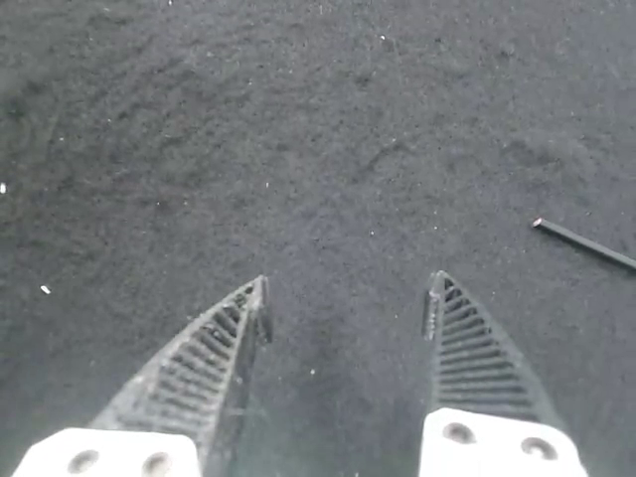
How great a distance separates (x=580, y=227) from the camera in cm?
17.9

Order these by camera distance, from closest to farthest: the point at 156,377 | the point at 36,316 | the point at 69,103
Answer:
the point at 156,377, the point at 36,316, the point at 69,103

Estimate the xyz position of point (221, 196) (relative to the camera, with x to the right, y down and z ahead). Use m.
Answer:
(-0.033, -0.013, 0.161)

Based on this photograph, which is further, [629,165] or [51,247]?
[629,165]

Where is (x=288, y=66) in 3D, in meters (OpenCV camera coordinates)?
(-0.009, -0.066, 0.180)

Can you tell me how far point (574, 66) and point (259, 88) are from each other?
0.141 meters

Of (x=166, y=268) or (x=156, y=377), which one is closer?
(x=156, y=377)

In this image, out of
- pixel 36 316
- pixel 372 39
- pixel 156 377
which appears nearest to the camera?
pixel 156 377

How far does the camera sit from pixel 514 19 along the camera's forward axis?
0.669 ft

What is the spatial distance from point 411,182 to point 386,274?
0.126ft

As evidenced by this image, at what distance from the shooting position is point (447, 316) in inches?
4.36

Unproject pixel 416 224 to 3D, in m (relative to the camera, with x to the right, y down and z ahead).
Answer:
(0.039, -0.003, 0.169)

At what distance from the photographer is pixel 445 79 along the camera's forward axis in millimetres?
189

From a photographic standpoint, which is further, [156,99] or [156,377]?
[156,99]

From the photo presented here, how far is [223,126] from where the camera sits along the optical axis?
0.554 feet

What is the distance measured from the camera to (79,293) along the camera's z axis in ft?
0.476

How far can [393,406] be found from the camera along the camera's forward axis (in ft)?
0.489

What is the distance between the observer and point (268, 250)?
15.8 cm

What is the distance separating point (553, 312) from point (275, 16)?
0.518 feet

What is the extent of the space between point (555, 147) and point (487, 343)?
12.1 centimetres

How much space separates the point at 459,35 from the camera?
0.645ft

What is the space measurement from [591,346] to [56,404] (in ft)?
0.594

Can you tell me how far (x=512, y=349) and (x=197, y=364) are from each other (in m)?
0.067
